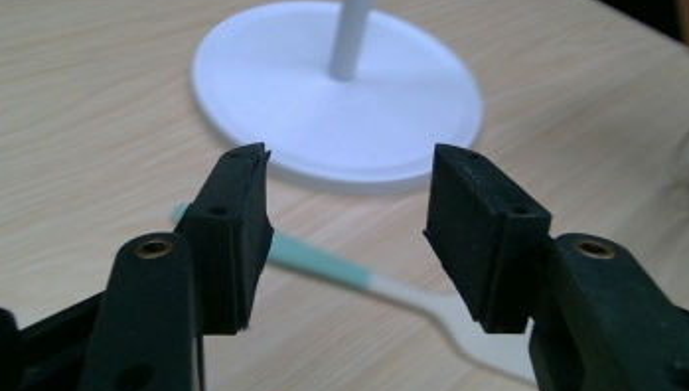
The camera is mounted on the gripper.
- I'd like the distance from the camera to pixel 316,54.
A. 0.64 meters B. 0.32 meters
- B
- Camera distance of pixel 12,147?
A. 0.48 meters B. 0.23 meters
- B
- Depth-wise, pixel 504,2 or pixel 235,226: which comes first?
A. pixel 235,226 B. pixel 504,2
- A
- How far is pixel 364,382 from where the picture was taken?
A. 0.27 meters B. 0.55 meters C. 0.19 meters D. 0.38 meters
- C
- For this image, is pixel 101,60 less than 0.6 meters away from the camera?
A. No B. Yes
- B
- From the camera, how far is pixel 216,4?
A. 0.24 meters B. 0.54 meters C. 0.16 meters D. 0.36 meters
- D
